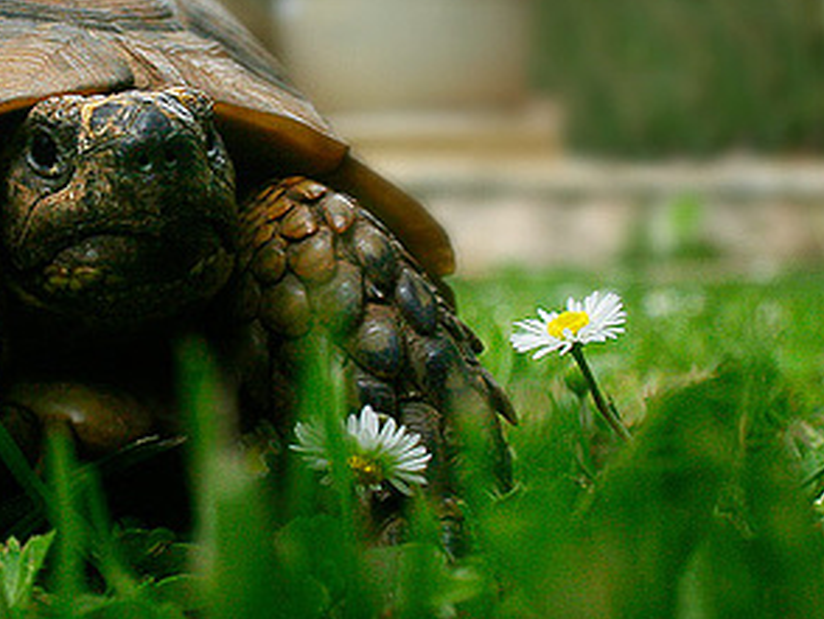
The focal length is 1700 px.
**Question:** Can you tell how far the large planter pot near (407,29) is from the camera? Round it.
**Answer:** 4.7 meters

